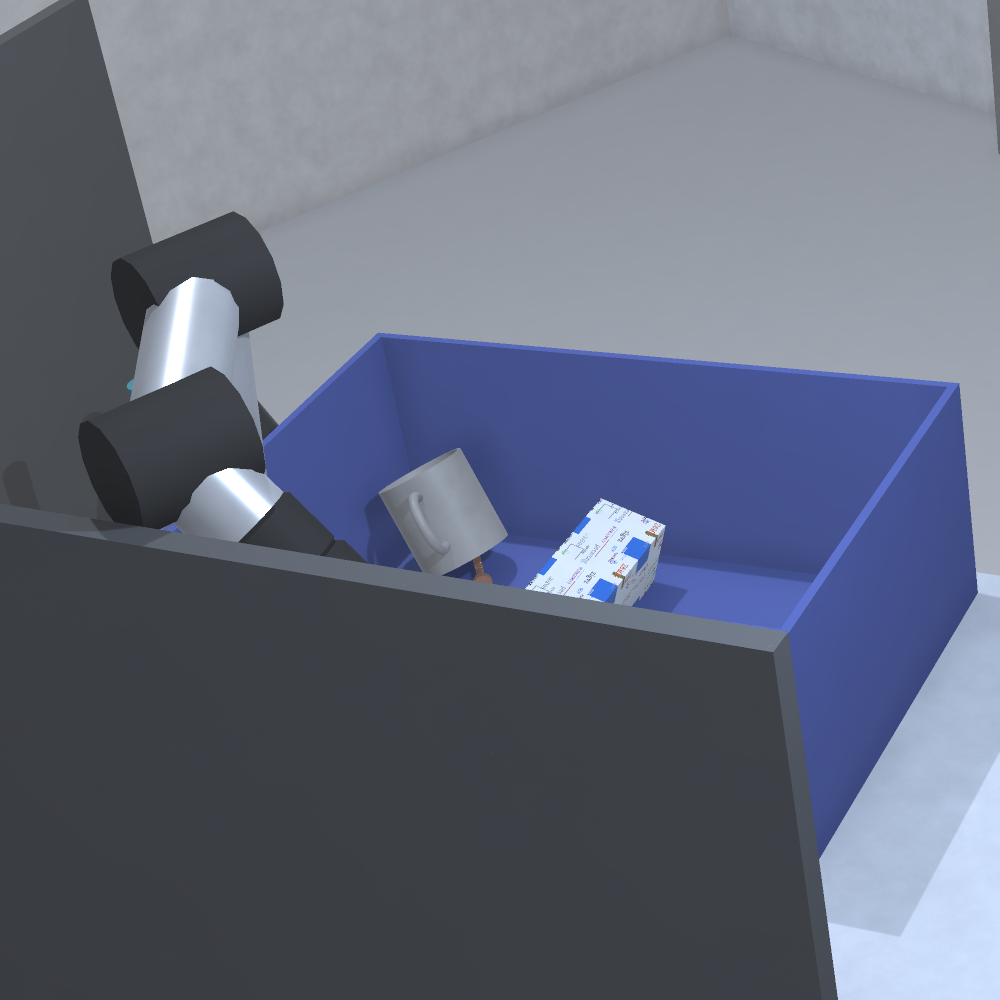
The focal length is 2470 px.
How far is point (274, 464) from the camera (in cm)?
230.2
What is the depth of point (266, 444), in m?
2.287
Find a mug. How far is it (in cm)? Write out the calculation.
Location: (443, 513)
Edge pixels: (418, 468), (469, 560)
Size in the image = sqrt((469 - 418)^2 + (560 - 468)^2) = 105 px
Physical size ≈ 10.1 cm
Distance = focal length * physical size / size in the image = 2470 * 10.1 / 105 = 237.6 cm
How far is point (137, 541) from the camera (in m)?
1.566
